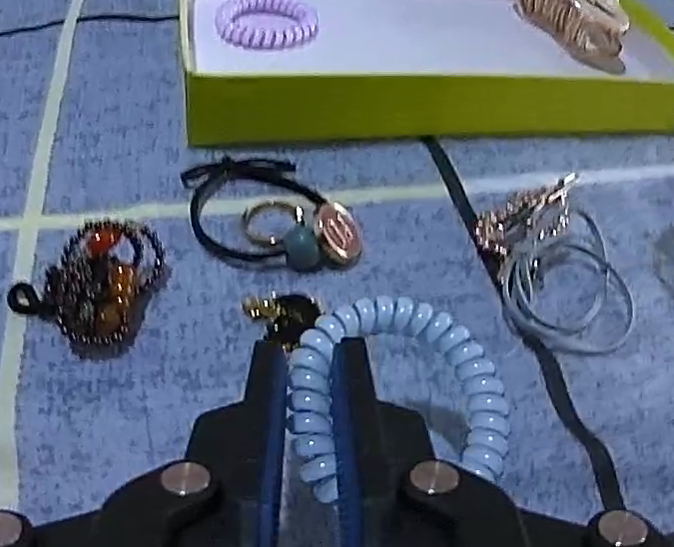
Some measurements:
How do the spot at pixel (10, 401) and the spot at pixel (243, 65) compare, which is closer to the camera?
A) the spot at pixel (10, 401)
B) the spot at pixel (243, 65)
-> A
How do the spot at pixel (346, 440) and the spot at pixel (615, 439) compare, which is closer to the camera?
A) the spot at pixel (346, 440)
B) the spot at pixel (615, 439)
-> A
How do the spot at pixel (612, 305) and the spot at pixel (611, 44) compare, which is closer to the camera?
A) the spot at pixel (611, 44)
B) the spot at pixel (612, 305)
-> B
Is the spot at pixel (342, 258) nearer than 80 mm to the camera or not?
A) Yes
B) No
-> B
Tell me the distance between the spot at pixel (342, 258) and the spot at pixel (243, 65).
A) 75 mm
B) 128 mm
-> B
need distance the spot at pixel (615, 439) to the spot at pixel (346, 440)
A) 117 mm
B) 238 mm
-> A
